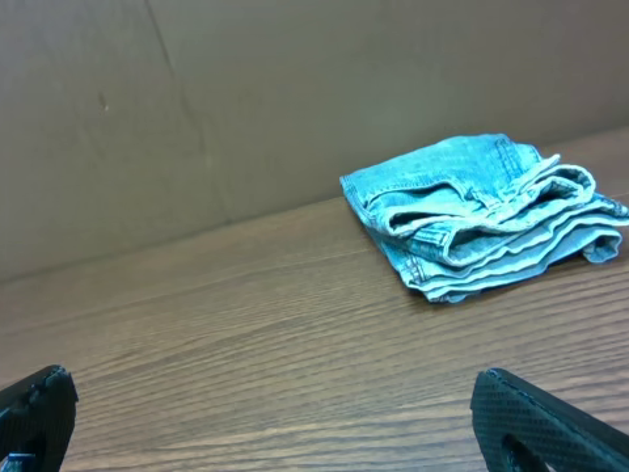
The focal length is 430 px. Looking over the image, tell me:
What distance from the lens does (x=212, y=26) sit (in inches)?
19.61

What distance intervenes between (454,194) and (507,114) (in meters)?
0.226

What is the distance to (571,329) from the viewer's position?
1.076ft

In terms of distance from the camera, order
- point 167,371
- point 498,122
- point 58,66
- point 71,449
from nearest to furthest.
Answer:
point 71,449, point 167,371, point 58,66, point 498,122

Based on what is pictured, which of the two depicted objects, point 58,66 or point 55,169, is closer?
point 58,66

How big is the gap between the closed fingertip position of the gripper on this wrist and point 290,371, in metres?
0.268

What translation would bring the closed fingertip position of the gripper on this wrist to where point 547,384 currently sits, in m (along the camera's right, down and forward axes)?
(0.161, 0.063, 0.198)

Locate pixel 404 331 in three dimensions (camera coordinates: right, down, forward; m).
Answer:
(0.074, 0.079, 0.364)

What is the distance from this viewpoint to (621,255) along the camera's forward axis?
1.274ft

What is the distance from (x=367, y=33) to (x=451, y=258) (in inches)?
12.46

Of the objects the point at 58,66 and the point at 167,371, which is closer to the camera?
the point at 167,371

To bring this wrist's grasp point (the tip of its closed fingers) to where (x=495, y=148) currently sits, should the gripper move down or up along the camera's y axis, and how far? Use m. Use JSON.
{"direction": "up", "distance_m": 0.139}

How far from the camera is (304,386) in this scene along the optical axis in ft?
1.097

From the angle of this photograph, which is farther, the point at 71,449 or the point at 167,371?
the point at 167,371

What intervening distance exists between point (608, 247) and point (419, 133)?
29.0cm

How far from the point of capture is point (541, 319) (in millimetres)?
343

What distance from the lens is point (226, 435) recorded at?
1.008 ft

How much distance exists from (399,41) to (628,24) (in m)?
0.286

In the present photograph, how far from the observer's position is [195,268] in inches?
21.51

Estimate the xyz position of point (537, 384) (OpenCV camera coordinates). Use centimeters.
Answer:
(14.6, 9.8, 29.4)

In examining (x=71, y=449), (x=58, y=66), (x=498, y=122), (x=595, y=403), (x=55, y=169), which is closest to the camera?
(x=595, y=403)

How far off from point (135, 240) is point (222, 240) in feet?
0.498

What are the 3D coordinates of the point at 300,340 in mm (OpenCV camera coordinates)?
(-13, 93, 382)

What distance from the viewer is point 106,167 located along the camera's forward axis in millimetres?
572

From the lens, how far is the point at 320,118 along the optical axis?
0.576 meters

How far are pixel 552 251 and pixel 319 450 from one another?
0.255 metres

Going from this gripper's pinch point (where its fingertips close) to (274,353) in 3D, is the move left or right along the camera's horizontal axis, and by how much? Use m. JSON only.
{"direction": "left", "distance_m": 0.026}
